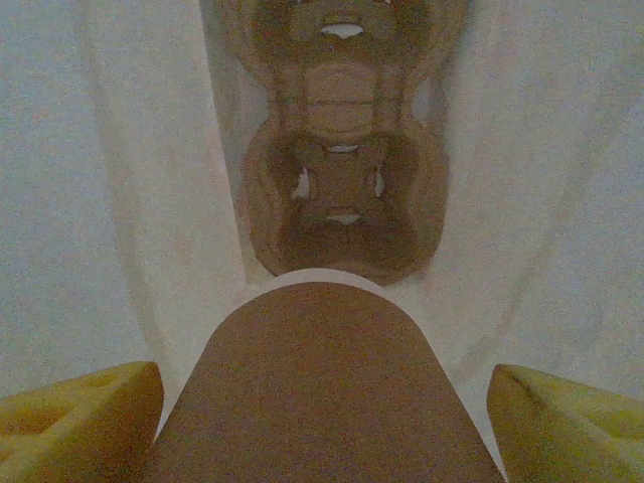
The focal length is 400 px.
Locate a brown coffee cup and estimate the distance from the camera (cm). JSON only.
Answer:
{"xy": [322, 352], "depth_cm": 7.4}

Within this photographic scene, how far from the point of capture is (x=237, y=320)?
0.303 feet

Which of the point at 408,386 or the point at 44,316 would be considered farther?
the point at 44,316

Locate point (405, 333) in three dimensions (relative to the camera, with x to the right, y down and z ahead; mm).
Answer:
(19, 21, 88)

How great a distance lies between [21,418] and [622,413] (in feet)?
0.36

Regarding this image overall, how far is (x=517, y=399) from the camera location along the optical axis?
0.08 meters

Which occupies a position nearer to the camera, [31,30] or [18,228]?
[31,30]

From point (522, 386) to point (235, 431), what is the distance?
5.7 centimetres

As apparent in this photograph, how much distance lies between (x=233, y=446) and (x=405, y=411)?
2.8 cm

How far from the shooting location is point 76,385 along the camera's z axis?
0.08 metres

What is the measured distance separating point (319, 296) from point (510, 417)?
1.93 inches

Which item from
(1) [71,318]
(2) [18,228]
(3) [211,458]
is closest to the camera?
(3) [211,458]

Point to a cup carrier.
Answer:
(342,171)

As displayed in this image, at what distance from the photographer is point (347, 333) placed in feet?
0.26

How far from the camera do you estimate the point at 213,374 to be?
0.08m

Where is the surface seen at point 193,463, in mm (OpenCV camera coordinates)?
(-19, 33, 59)

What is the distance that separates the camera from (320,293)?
0.09m

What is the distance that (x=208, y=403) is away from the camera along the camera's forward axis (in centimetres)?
6.9

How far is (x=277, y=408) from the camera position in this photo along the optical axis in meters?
0.06
